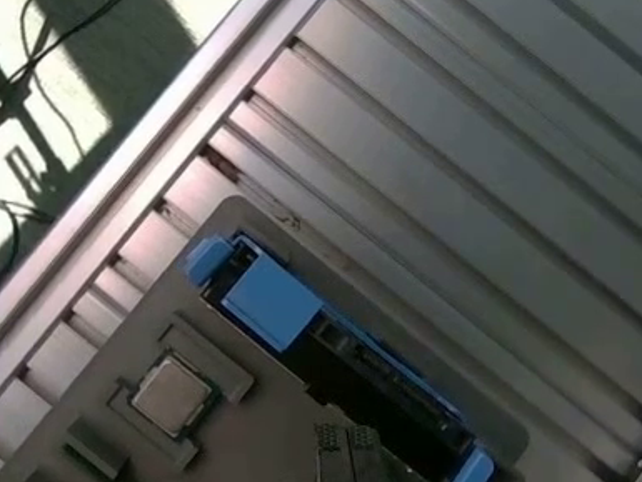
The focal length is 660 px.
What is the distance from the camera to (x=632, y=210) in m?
0.387

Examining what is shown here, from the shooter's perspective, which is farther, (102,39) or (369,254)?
(102,39)

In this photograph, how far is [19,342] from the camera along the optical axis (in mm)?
366

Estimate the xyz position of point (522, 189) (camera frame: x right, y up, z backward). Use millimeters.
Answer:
(116, 30, -382)

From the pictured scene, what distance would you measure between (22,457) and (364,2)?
31.7 centimetres

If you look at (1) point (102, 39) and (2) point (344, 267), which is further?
(1) point (102, 39)

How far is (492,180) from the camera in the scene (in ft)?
1.251

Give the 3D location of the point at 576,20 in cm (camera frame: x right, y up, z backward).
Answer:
(15.0, 13.0, -38.4)

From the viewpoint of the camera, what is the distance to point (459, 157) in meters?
0.380

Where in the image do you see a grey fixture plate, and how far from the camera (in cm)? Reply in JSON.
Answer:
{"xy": [250, 461], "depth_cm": 36.5}

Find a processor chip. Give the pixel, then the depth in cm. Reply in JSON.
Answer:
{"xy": [169, 396], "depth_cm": 35.1}

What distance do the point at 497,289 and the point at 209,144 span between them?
0.605 feet

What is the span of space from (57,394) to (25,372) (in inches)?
0.88

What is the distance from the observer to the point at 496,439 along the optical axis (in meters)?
0.379

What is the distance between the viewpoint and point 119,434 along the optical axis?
357 mm

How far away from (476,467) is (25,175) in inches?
45.81

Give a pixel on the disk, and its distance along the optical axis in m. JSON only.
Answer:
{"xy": [371, 367], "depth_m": 0.222}

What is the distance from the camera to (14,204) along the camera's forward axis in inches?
46.90

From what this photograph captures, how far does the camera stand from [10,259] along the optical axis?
1192 millimetres
